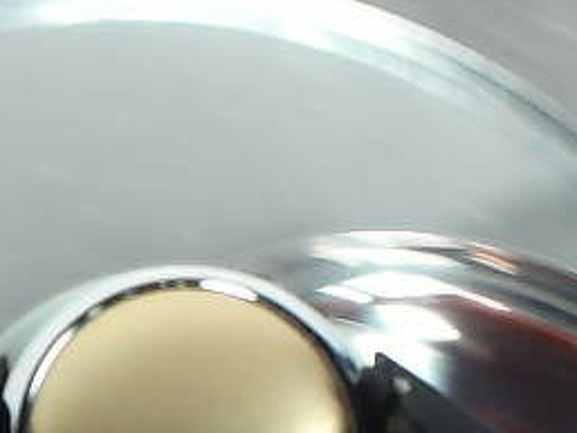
| farther object (the spot at pixel (443, 382) | the spot at pixel (358, 431)) | spot at pixel (443, 382) |
| the spot at pixel (364, 366)-to-spot at pixel (88, 205) depth gap (millimetres) | 89 |
| camera depth of the spot at pixel (380, 429) (millimetres) | 117 |
| the spot at pixel (111, 137) or the spot at pixel (400, 52) in front | spot at pixel (111, 137) |
| estimated 3D distance, the spot at pixel (88, 205) to the spot at pixel (400, 52) (millimetres) | 127 |
